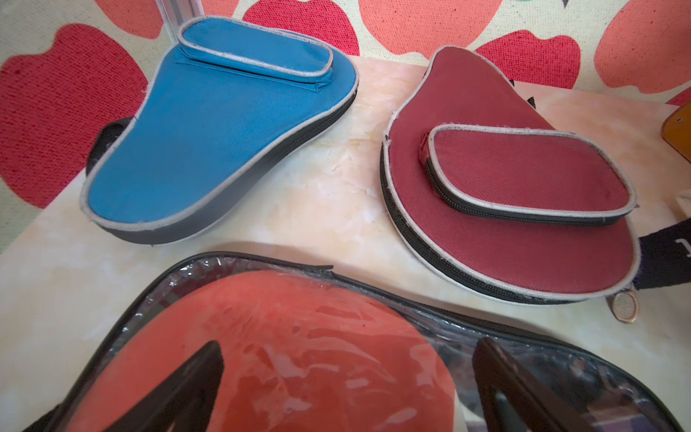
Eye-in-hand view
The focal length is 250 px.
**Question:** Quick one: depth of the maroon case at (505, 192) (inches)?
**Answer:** 6.4 in

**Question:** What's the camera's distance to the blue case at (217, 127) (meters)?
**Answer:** 0.186 m

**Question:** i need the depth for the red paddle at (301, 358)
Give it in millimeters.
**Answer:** 116 mm

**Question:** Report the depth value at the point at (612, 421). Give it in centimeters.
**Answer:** 12.0 cm

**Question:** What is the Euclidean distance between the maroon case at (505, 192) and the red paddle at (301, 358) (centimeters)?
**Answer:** 15.5 cm

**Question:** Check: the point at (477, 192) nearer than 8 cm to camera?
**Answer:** no

